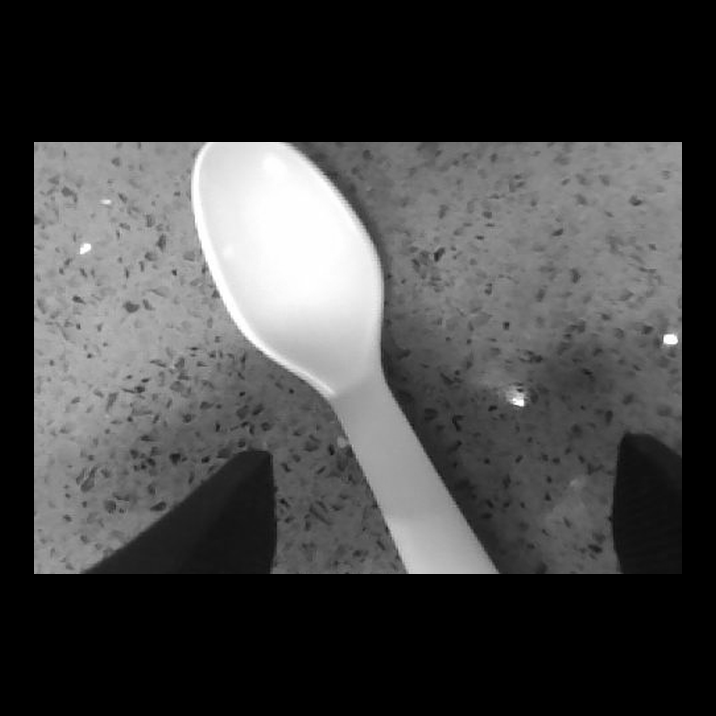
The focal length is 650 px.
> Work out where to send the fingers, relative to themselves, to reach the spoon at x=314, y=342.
left by 0.027 m, up by 0.018 m, forward by 0.026 m
